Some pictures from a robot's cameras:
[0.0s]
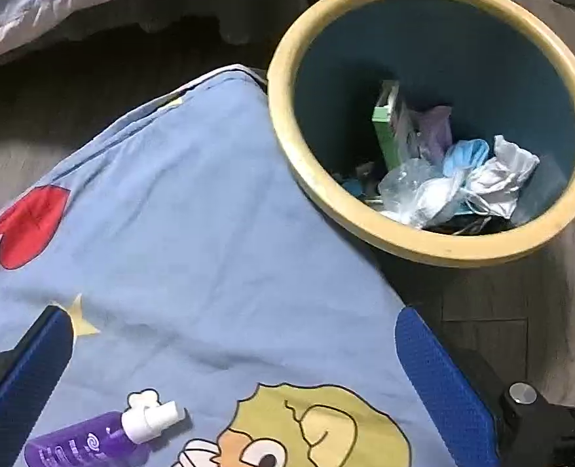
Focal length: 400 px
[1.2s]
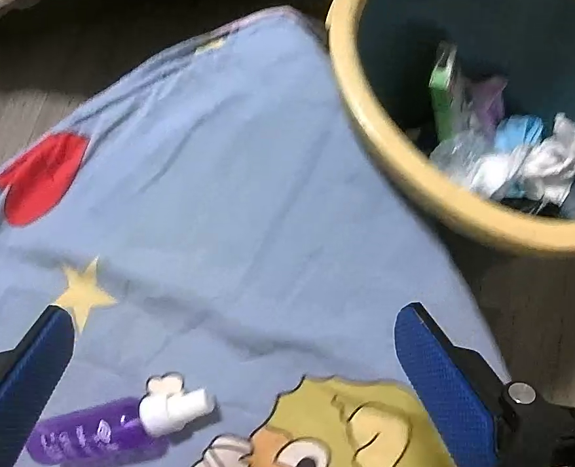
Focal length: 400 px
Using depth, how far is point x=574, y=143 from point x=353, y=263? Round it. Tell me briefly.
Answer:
Close to 25 cm.
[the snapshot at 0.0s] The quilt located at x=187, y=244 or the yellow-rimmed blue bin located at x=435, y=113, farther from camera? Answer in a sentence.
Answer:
The yellow-rimmed blue bin is farther.
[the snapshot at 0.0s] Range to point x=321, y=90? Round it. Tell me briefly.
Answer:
Approximately 35 cm.
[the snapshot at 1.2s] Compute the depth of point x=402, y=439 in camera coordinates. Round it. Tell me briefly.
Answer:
Close to 19 cm.
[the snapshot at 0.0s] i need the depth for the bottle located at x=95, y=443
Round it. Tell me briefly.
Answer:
Approximately 21 cm.
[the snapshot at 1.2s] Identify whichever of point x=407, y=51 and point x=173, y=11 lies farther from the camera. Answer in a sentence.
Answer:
It's point x=173, y=11.
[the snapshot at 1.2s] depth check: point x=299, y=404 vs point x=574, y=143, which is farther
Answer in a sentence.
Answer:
That's point x=574, y=143.
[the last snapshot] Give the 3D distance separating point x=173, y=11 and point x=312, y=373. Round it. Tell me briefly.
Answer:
Around 65 cm, point to point.
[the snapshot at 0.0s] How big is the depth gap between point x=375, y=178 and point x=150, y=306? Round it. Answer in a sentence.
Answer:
I'd say 20 cm.
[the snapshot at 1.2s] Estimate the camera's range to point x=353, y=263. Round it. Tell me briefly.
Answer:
Roughly 22 cm from the viewpoint.
